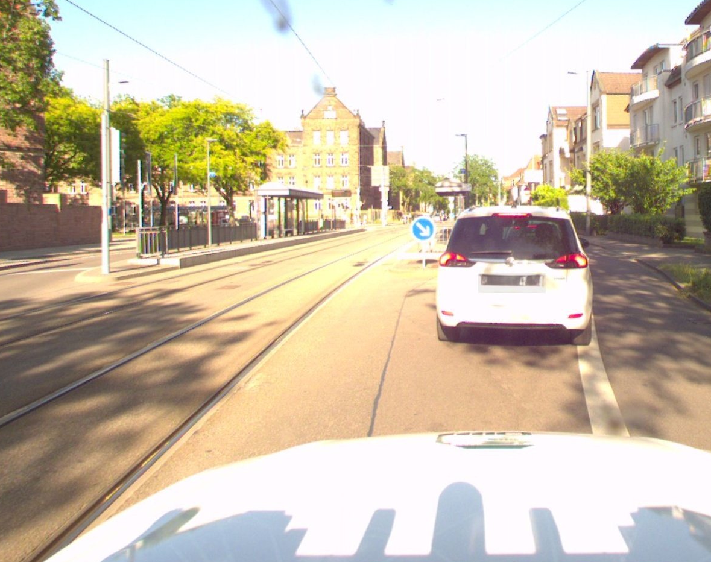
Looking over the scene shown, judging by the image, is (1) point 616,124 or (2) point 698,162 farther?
(1) point 616,124

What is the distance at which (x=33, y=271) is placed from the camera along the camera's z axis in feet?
65.8

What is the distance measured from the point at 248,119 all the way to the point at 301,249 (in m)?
35.5

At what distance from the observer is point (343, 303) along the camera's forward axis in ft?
34.5

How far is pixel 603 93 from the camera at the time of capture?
44665 mm

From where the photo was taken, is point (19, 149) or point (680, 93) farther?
point (19, 149)

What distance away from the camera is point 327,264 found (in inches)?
741

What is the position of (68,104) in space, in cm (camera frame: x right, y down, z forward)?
(-2638, -1696, 6110)

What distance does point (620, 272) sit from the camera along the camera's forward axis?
13880 millimetres

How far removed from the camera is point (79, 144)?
58.7 meters

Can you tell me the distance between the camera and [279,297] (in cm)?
1160

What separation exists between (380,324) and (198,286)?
278 inches

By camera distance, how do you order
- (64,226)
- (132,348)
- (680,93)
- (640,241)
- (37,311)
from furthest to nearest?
(64,226)
(680,93)
(640,241)
(37,311)
(132,348)

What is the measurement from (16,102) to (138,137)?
1999 cm

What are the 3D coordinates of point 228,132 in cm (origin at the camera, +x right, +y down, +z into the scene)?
(-1103, -1365, 5632)

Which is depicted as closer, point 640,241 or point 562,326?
point 562,326

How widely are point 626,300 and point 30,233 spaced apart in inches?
1150

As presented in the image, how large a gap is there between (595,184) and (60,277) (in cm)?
2687

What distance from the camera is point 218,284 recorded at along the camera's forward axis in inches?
574

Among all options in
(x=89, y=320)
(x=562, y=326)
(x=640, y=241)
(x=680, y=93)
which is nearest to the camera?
(x=562, y=326)

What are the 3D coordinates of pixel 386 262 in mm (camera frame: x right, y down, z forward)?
(1130, -611, 18676)

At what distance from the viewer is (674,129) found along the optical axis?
1187 inches

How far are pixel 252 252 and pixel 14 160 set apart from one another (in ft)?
80.8
